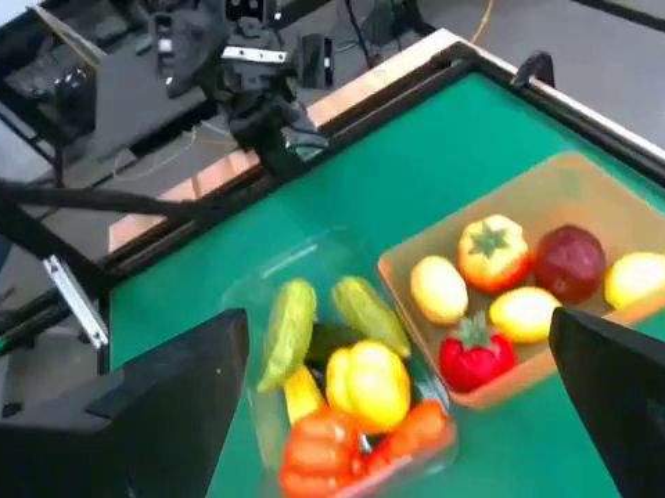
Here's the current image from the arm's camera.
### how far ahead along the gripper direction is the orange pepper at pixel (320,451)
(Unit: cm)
17.6

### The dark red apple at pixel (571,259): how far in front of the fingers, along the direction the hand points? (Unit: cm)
29.2

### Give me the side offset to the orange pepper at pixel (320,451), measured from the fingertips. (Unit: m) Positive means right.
-0.046

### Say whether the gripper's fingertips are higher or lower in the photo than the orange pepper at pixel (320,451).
higher

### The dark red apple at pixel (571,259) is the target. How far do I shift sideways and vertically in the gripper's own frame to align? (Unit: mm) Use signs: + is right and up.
[181, -100]

